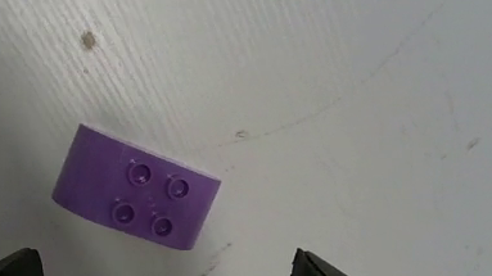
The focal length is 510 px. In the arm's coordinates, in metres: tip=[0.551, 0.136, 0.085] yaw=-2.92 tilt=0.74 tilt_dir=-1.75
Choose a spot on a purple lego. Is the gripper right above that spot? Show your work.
Purple lego: at (116, 185)
Spot straight below the gripper: (131, 226)
Offset right in the image ≈ -0.005 m
Offset up in the image ≈ 0.015 m
Image right, in the arm's axes = (cos(yaw), sin(yaw)) = (cos(-2.92), sin(-2.92)) = (-0.976, -0.220)
Image up, in the arm's axes = (-sin(yaw), cos(yaw)) = (0.220, -0.976)
Move = offset right · image right + offset up · image up = -0.005 · (-0.976, -0.220) + 0.015 · (0.220, -0.976) = (0.008, -0.014) m
Goal = tip + move = (0.551, 0.136) + (0.008, -0.014) = (0.559, 0.122) m
Length of the move = √(0.008² + (-0.014)²) = 0.016 m
Lined up (within 0.02 m)? 0.016 < 0.02, so yes
